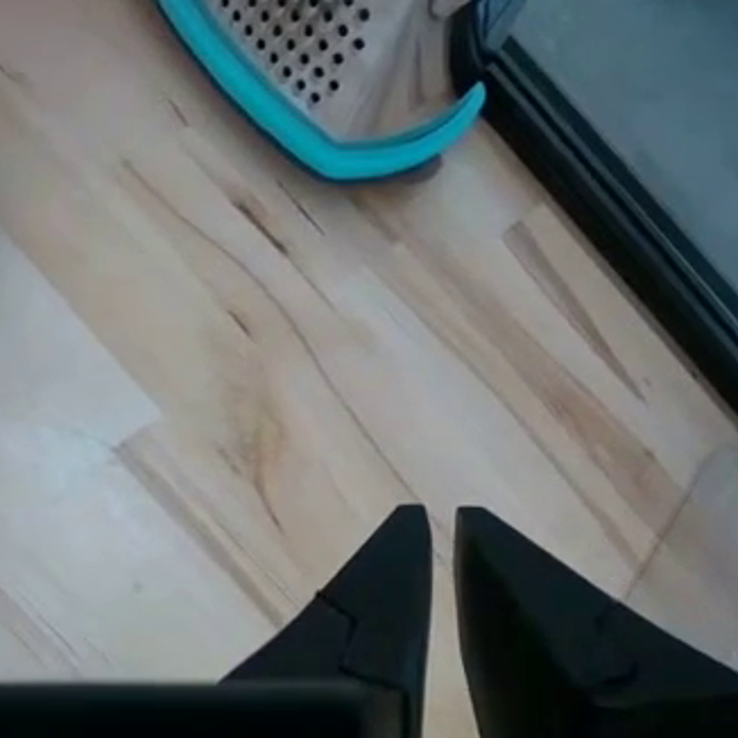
Query: What up/down adjustment of the end effector, in its own frame, centers it on the grater?
Result: 7.7 cm up
Query: Which way is the grater from the gripper, left or right?
Result: left
Query: Robot self-check: advance 9.3 cm in gripper direction; still short of the grater?
Result: yes
